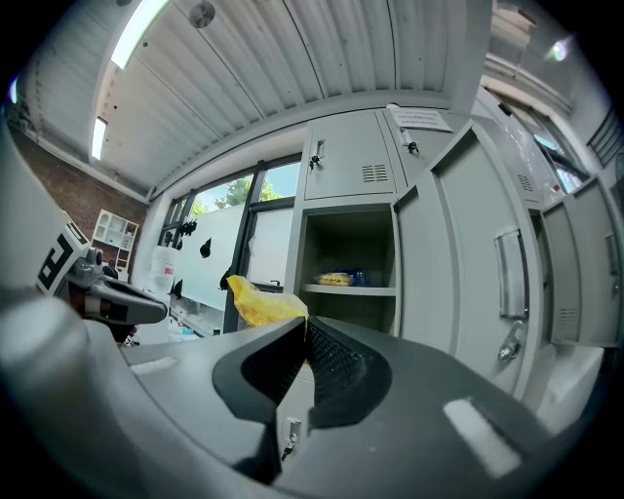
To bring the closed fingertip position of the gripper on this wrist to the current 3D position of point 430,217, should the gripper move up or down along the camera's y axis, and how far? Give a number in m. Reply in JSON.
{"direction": "up", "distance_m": 0.100}

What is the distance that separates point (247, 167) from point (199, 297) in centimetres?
178.4

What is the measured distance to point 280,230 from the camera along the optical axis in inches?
51.96

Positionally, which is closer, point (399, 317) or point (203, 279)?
point (399, 317)

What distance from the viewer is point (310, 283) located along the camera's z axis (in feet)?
1.410

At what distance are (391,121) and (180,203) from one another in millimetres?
3642

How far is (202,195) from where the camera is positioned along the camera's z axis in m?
2.117

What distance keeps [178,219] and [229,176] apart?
146.9 cm

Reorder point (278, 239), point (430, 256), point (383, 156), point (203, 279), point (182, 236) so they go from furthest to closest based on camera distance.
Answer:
1. point (182, 236)
2. point (203, 279)
3. point (278, 239)
4. point (383, 156)
5. point (430, 256)

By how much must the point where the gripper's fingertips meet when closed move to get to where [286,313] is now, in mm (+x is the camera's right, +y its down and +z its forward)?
(-13, 6, 15)

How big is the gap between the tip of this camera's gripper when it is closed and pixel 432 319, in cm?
21.7

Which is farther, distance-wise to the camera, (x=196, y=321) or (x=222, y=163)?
(x=222, y=163)

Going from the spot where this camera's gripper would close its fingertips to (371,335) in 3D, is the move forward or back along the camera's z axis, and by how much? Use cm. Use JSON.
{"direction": "back", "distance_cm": 3.4}

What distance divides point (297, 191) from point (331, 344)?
43.1 cm

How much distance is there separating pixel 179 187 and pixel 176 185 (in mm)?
72

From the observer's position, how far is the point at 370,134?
411mm

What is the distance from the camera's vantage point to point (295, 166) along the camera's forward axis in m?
1.539

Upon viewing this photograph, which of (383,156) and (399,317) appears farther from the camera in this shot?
(383,156)

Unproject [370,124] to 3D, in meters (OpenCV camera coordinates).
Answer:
(0.224, -0.443, 0.422)

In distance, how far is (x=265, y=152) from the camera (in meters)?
1.526

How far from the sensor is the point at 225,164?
1.678m

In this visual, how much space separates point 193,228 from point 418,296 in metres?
2.611

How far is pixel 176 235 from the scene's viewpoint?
79.73 inches

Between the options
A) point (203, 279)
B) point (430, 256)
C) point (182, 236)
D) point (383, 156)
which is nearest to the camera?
point (430, 256)

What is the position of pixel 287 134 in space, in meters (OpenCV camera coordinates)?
(-0.230, -1.143, 1.298)

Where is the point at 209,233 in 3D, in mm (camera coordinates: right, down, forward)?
(-1314, -164, 1712)

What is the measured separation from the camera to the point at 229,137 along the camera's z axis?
150.9 cm
